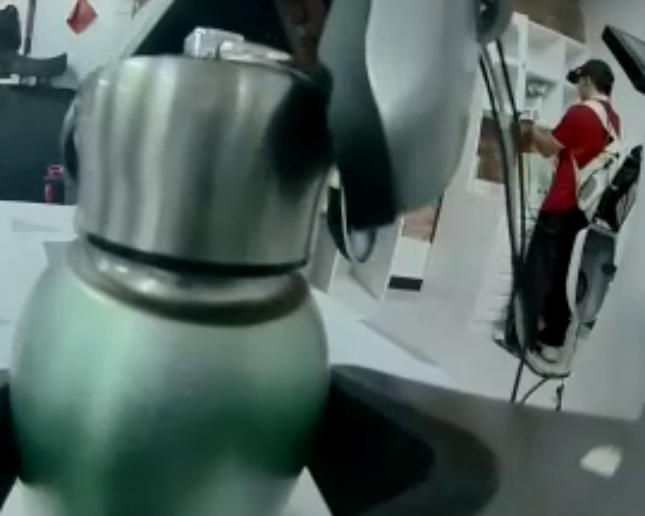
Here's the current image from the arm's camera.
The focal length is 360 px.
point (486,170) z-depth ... 2.7 m
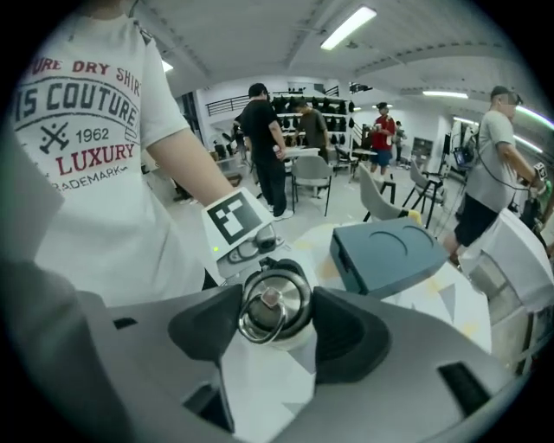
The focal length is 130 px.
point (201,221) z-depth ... 1.9 m
